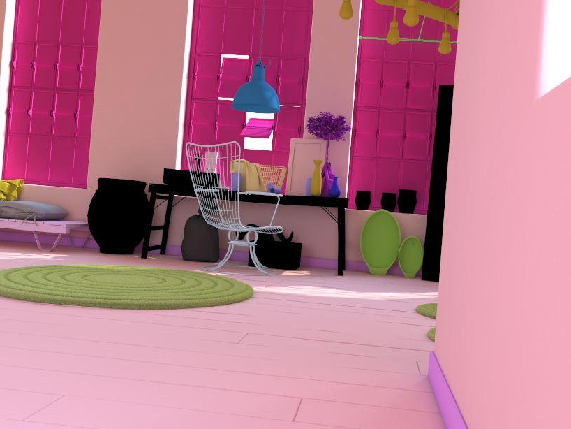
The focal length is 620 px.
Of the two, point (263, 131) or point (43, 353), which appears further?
point (263, 131)

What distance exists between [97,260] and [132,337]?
341 centimetres

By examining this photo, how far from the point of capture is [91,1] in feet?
25.6

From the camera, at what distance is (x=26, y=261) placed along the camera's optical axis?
5.67m

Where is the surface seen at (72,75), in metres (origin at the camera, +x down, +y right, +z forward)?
(-1.75, -2.67, 7.83)

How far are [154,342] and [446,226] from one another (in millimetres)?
1422

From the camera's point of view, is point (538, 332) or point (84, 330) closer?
point (538, 332)

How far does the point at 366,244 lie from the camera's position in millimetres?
7006

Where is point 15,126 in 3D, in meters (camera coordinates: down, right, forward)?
(-1.11, -3.43, 7.94)

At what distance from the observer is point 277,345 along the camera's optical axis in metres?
3.01

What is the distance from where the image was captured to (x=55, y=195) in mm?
7631

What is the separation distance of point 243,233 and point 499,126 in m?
5.52

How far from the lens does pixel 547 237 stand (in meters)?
1.06

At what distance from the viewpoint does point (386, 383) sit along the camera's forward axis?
248cm

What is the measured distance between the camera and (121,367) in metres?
2.43

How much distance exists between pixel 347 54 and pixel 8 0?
429cm

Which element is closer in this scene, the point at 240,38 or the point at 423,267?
the point at 423,267

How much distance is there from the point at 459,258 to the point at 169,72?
6.01 m

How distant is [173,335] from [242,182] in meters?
3.94

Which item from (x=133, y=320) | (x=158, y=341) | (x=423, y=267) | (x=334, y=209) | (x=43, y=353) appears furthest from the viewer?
(x=334, y=209)

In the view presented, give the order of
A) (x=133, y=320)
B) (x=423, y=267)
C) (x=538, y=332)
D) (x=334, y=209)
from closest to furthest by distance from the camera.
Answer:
(x=538, y=332) < (x=133, y=320) < (x=423, y=267) < (x=334, y=209)

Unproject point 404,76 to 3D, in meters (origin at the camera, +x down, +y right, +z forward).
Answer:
(-1.63, 1.41, 7.26)

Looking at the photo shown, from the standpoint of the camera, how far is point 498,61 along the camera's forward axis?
1.63 metres
